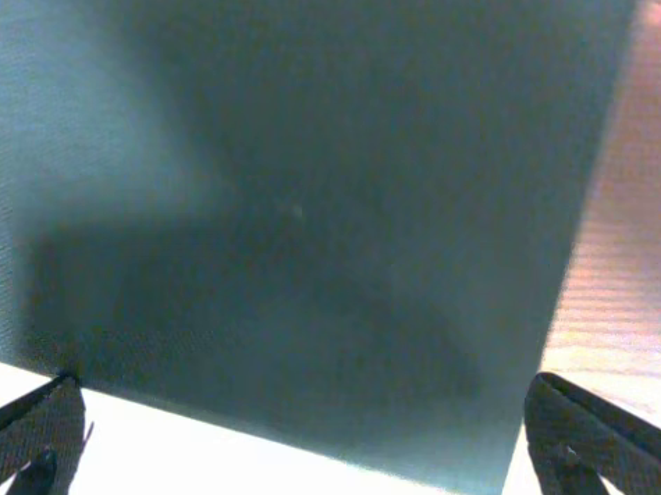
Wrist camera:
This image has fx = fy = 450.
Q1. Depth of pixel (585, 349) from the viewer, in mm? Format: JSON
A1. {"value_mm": 219}

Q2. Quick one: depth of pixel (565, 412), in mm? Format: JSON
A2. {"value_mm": 81}

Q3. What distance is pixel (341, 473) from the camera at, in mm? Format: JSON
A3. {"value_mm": 202}

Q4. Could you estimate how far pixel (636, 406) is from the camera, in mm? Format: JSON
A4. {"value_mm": 225}

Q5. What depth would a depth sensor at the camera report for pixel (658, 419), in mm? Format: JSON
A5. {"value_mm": 228}

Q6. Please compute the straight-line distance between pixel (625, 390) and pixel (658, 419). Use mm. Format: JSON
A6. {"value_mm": 23}

